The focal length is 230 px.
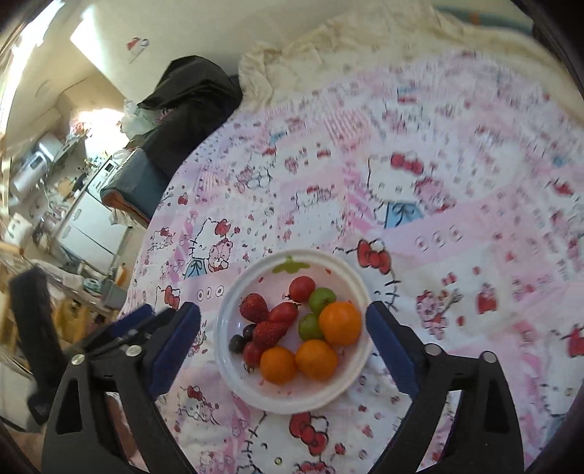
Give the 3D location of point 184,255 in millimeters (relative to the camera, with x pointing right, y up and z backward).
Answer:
(-183, -25, -394)

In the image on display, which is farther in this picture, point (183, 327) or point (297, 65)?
point (297, 65)

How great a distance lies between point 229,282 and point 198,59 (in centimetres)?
127.7

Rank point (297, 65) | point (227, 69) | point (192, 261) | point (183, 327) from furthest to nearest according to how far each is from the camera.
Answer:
point (227, 69)
point (297, 65)
point (192, 261)
point (183, 327)

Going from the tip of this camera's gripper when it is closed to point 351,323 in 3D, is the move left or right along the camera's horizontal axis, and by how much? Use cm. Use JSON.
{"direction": "right", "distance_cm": 6.3}

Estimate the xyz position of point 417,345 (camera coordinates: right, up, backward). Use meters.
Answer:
(0.052, -0.040, -0.069)

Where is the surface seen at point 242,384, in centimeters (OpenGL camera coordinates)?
(-4.6, -16.4, -22.0)

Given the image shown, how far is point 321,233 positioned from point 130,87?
1.78 m

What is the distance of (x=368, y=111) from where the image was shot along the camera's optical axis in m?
0.38

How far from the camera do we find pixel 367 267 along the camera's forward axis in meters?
0.24

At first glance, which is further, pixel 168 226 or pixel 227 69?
pixel 227 69

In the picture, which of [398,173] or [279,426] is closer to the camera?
[279,426]

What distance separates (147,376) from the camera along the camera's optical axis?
2.21 inches

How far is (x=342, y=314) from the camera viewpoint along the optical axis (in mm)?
199

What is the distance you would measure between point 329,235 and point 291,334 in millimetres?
132

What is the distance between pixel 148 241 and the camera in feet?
1.45

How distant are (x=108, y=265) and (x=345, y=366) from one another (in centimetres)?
268.6

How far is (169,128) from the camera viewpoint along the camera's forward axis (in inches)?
25.72

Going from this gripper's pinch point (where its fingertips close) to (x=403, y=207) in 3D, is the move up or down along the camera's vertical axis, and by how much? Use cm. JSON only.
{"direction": "up", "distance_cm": 8.0}

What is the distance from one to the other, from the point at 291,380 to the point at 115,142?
3375 millimetres

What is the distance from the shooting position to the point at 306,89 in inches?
26.58

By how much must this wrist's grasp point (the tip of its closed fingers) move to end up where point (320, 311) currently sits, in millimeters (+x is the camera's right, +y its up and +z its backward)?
(38, -35, -95)

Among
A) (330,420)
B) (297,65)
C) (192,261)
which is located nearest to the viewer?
(330,420)

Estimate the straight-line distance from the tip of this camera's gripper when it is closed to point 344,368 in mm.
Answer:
121

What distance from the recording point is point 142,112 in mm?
832

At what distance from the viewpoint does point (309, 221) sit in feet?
1.03

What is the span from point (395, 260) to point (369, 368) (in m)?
0.12
